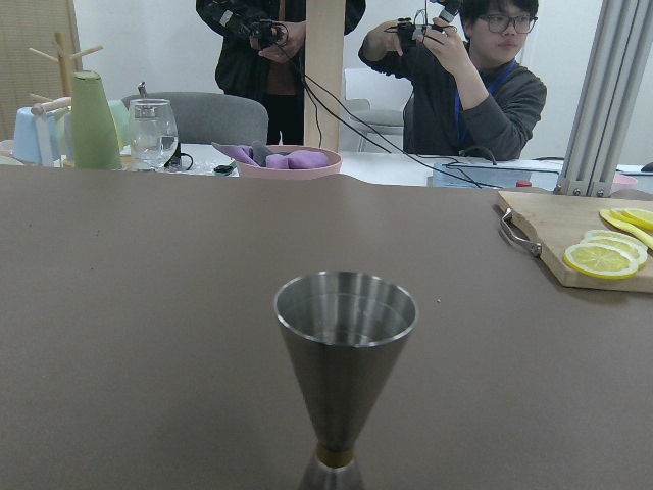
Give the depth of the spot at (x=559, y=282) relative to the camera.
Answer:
43.2 cm
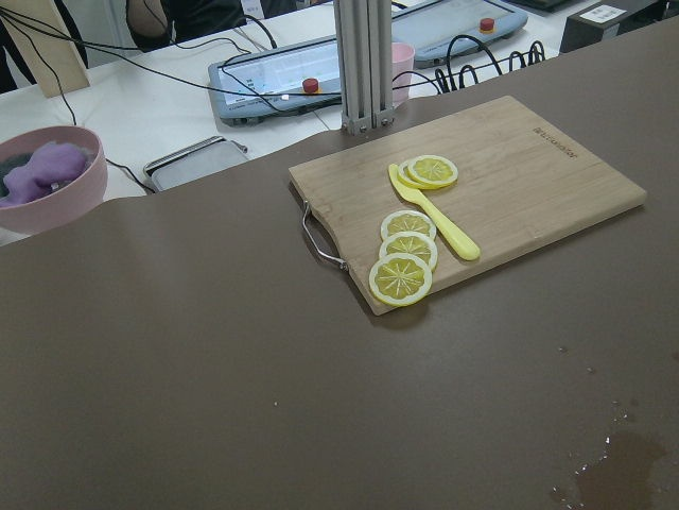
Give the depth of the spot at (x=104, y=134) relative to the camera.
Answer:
92.1 cm
